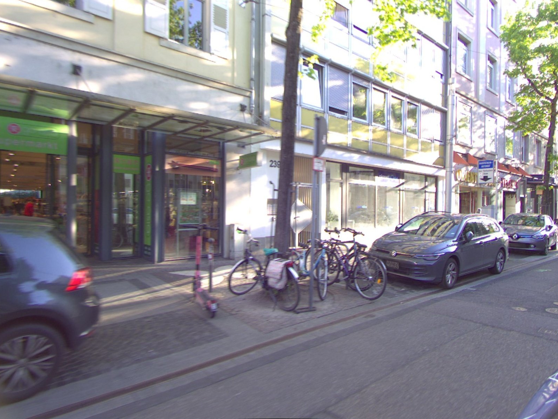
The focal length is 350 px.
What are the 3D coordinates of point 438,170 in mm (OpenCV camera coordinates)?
(7782, -1833, 16808)

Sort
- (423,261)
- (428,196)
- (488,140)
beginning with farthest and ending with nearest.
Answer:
(488,140), (428,196), (423,261)

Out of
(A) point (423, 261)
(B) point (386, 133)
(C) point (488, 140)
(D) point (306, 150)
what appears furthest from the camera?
(C) point (488, 140)

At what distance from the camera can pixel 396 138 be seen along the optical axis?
15.0m

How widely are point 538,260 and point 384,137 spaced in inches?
266

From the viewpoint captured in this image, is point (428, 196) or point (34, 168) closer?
point (428, 196)

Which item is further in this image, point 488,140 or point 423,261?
point 488,140

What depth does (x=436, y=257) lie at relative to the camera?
6.79m

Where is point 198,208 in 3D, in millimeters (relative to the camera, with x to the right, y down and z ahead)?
(-2624, -24, 11347)

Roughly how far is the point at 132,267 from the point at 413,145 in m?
13.1

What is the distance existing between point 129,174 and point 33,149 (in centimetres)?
217

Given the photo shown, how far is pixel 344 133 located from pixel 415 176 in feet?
27.5

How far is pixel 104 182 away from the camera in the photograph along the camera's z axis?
330 inches

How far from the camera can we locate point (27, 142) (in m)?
6.92

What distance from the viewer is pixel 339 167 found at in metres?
13.1

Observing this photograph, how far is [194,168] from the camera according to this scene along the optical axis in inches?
353

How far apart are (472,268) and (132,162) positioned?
27.6ft

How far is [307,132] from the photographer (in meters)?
11.5

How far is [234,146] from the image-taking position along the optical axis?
967 cm

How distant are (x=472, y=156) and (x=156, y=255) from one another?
18.4 meters

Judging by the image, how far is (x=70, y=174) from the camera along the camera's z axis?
736 centimetres

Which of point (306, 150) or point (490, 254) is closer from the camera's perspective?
point (490, 254)

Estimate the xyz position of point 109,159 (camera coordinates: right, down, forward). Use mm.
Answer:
(-4129, -1177, 8462)
